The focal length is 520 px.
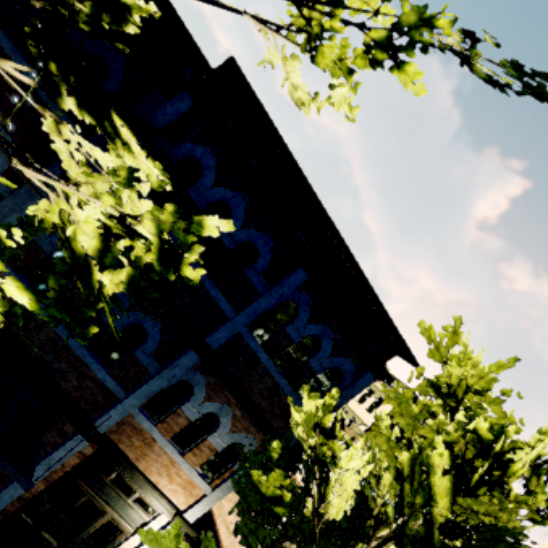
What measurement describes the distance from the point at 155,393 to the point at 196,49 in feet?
21.9

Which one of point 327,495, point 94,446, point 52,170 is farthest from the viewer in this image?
point 94,446

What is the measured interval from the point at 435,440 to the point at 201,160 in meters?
6.42

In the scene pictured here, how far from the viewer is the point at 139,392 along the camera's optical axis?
10297 millimetres

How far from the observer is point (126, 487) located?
35.9ft

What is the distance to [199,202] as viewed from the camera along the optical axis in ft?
33.2

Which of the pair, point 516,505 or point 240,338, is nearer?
point 516,505

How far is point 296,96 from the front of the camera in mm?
7669

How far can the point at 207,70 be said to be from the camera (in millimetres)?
9893

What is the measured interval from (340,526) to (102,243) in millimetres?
6937

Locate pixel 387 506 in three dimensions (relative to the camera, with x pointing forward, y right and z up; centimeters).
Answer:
(2862, 649, -1345)

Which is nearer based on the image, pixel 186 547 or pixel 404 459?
pixel 404 459

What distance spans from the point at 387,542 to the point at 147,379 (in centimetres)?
551

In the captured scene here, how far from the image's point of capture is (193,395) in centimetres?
1079

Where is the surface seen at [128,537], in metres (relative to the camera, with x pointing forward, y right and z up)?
(11.06, -3.27, -5.95)

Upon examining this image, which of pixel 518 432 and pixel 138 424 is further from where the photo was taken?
pixel 138 424

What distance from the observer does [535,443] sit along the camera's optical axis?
6.34 m

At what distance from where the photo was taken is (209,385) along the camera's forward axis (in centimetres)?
1085

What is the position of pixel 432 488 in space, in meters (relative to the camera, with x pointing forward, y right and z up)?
(7.12, 2.25, -3.08)

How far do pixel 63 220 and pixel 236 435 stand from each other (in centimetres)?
703

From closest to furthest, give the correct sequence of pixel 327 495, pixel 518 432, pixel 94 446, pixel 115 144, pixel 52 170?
pixel 518 432 < pixel 115 144 < pixel 327 495 < pixel 52 170 < pixel 94 446

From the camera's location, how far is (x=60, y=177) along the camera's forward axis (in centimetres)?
928

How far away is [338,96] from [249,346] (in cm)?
531
